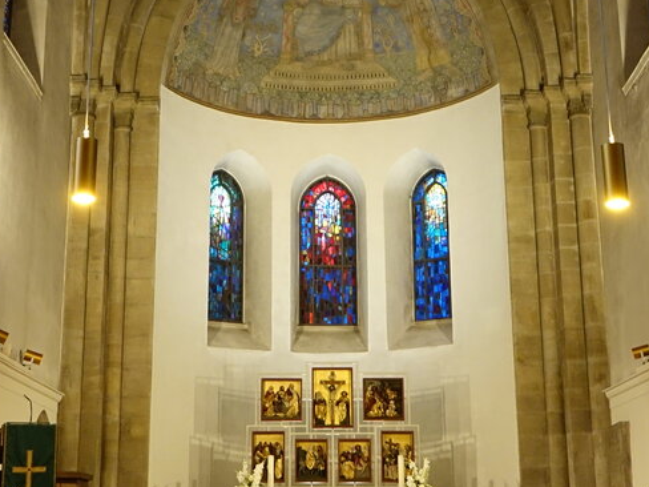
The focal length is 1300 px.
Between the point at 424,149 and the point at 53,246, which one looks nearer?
the point at 53,246

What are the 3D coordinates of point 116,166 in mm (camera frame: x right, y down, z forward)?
(-3247, -1196, 20269)

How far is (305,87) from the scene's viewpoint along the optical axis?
2297 cm

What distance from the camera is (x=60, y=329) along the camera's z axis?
1843 cm

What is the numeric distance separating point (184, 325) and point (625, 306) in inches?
297

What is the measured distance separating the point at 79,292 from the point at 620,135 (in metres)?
8.28

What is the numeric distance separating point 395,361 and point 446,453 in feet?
5.78

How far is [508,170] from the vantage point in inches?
810

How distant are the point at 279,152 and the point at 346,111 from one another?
141 centimetres

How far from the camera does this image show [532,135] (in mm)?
20514

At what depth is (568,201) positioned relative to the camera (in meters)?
20.1

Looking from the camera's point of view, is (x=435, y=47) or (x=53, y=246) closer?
(x=53, y=246)

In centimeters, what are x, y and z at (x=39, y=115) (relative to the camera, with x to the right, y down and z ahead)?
(-360, -162, 1630)

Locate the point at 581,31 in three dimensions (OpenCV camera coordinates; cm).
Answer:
(396, -326, 1989)

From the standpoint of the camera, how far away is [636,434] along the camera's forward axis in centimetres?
1650

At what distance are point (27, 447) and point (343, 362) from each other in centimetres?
1183

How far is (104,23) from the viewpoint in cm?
2001

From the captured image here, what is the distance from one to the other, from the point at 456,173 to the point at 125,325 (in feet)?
20.1

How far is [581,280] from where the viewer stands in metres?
19.9

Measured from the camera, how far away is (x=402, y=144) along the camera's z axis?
893 inches

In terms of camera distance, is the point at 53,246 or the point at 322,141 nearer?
the point at 53,246
